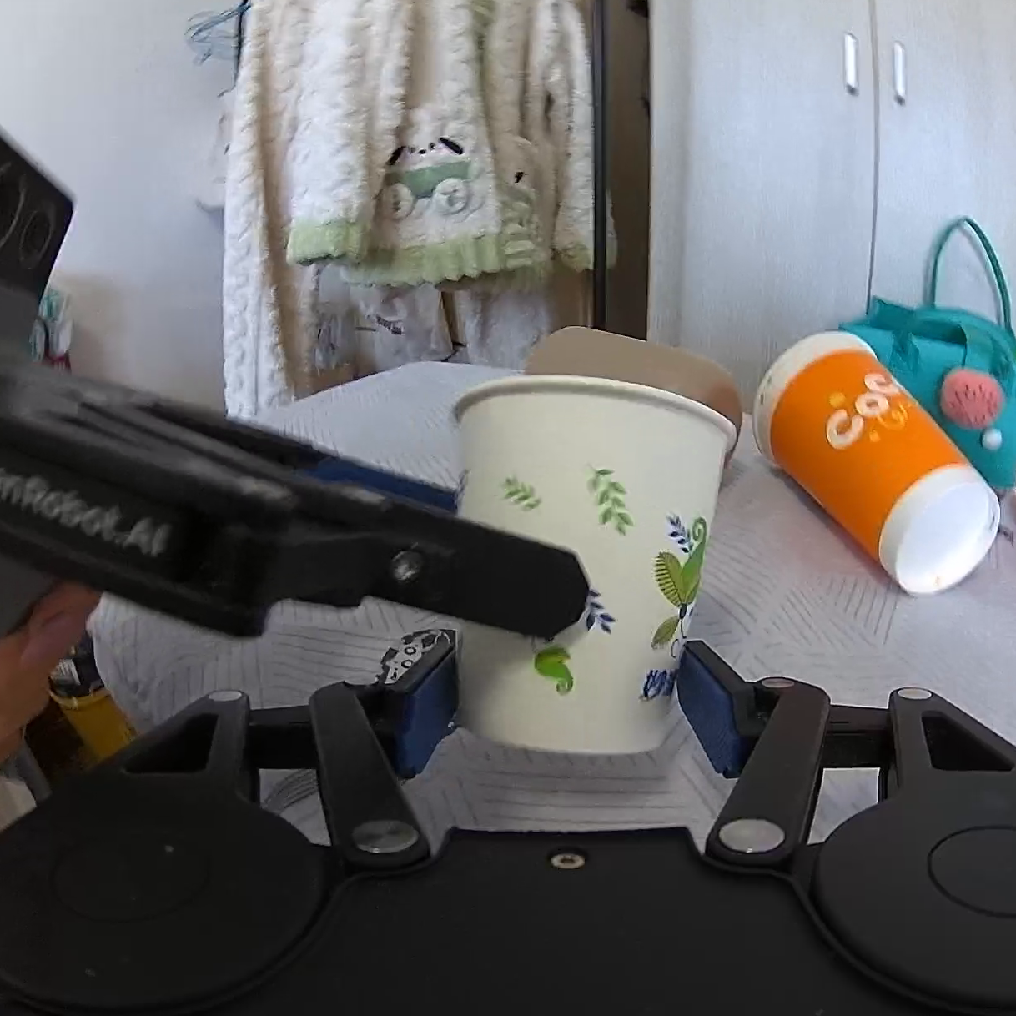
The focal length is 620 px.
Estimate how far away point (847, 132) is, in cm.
70.1
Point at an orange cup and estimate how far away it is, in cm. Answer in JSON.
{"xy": [833, 419], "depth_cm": 27.4}
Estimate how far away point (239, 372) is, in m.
0.887
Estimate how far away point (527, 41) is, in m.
0.732
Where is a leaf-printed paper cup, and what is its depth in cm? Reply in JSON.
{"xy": [597, 467], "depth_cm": 11.4}
